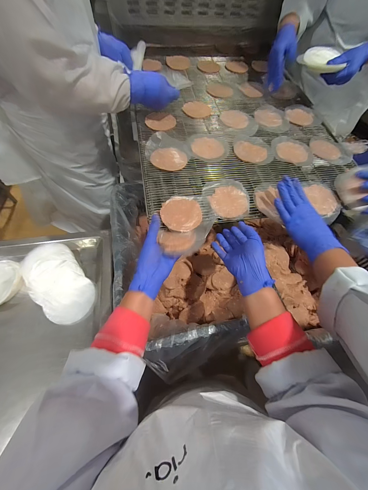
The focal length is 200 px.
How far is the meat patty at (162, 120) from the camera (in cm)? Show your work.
Endpoints: (144, 122), (176, 122)
Physical span ≈ 9.4 cm
Span in the image = 176 - 144 = 32 px
Depth = focal length * physical span / span in the image = 200 * 9.4 / 32 = 58.8 cm
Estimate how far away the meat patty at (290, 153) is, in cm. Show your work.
Endpoints: (275, 148), (308, 156)
Physical span ≈ 9.5 cm
Span in the image = sqrt((308 - 275)^2 + (156 - 148)^2) = 34 px
Depth = focal length * physical span / span in the image = 200 * 9.5 / 34 = 55.9 cm
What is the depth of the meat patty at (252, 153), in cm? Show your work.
Endpoints: (233, 146), (267, 157)
Physical span ≈ 9.8 cm
Span in the image = sqrt((267 - 233)^2 + (157 - 146)^2) = 36 px
Depth = focal length * physical span / span in the image = 200 * 9.8 / 36 = 54.4 cm
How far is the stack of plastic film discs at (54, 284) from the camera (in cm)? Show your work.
Endpoints: (33, 249), (81, 320)
Physical span ≈ 22.7 cm
Span in the image = sqrt((81 - 33)^2 + (320 - 249)^2) = 86 px
Depth = focal length * physical span / span in the image = 200 * 22.7 / 86 = 52.8 cm
